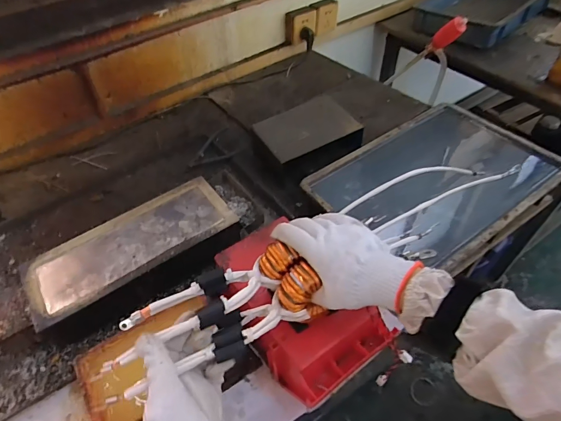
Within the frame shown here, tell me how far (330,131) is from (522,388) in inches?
24.04

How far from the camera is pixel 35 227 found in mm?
744

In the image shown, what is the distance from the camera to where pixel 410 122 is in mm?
849

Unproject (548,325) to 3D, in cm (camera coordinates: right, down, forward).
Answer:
(20.4, 8.8, 29.8)

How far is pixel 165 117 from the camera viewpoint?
101.6 centimetres

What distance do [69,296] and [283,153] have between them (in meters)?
0.468

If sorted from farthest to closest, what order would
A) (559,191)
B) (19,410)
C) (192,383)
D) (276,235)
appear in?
(559,191) > (19,410) > (276,235) > (192,383)

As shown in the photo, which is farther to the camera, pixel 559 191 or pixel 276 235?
pixel 559 191

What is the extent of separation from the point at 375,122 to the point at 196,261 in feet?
1.999

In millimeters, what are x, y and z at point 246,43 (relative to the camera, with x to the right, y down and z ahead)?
(-104, -500, 1118)

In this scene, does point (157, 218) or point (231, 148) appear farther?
point (231, 148)

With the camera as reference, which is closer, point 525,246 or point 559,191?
point 559,191

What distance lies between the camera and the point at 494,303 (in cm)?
32.9

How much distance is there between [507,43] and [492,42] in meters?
0.047

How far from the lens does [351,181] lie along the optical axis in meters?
0.742

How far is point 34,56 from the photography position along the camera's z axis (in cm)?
81.3

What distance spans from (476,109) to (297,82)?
61.59 inches

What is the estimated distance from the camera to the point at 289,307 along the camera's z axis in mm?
423

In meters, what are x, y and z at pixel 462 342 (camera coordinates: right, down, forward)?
(0.155, 0.113, 0.330)

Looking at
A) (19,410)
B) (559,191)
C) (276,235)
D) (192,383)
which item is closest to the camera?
(192,383)

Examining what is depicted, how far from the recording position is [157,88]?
1.026 meters

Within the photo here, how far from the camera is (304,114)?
2.756 feet

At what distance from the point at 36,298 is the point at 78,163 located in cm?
45.2
